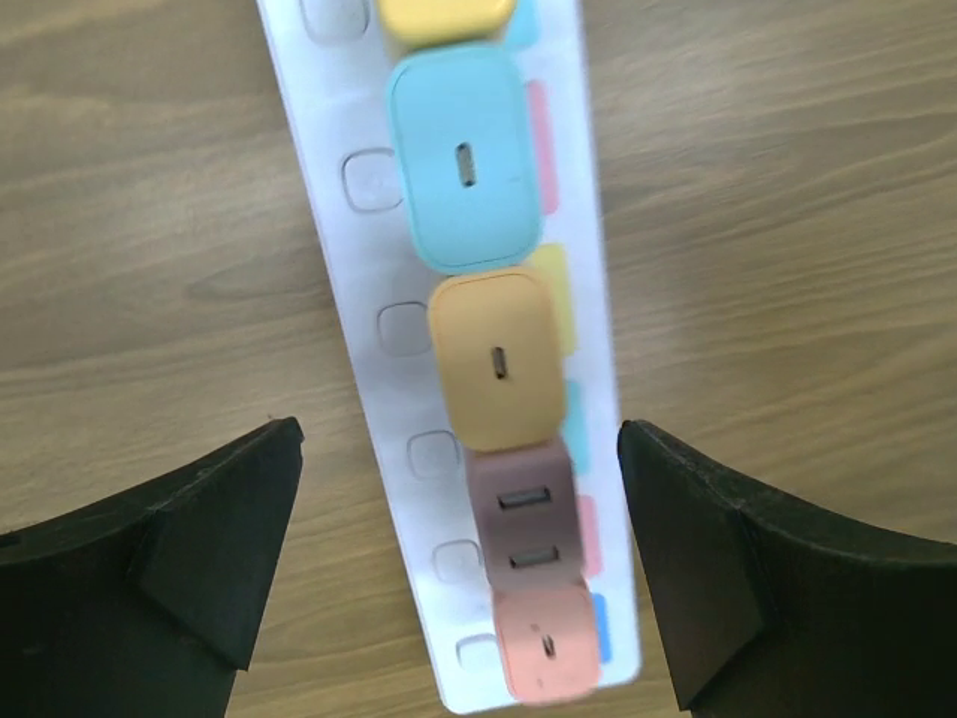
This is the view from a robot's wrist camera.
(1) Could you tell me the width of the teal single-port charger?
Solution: About 27 millimetres across.
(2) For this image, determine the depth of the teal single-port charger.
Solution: That's 113 millimetres.
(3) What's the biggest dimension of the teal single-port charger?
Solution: 42 millimetres end to end.
